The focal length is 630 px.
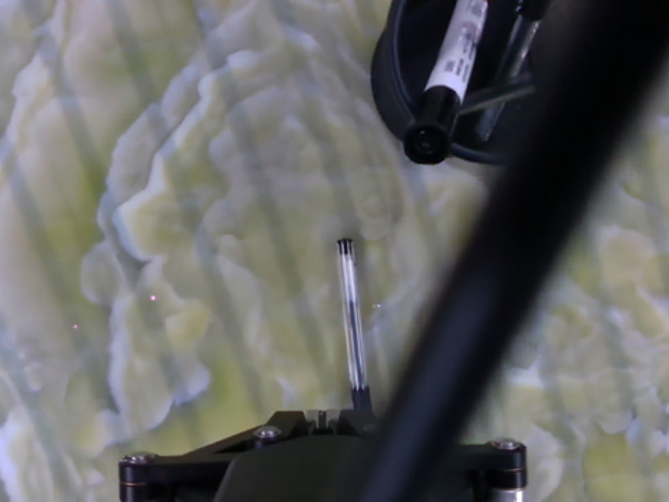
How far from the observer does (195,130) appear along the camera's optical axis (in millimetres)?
328

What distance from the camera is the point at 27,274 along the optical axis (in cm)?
33.5

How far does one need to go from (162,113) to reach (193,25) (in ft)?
0.153

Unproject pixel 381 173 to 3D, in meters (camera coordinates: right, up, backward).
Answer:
(0.025, 0.041, -0.336)

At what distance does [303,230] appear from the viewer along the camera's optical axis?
338 mm

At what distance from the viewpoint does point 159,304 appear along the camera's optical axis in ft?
1.117

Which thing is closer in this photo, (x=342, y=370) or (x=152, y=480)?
(x=152, y=480)

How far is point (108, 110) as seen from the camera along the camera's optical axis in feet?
1.065

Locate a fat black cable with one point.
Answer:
(531, 251)

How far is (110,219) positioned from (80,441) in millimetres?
126

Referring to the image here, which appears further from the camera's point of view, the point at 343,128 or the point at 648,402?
the point at 648,402

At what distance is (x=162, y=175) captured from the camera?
13.02 inches

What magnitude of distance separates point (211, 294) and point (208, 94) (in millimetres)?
106

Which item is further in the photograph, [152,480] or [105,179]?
[105,179]

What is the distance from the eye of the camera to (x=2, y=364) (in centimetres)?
34.1

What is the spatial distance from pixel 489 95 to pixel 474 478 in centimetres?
18.7

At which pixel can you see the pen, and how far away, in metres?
[351,328], 0.347 metres

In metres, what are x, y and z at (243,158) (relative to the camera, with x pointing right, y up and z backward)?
(-0.048, 0.049, -0.331)

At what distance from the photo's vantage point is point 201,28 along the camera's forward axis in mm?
321
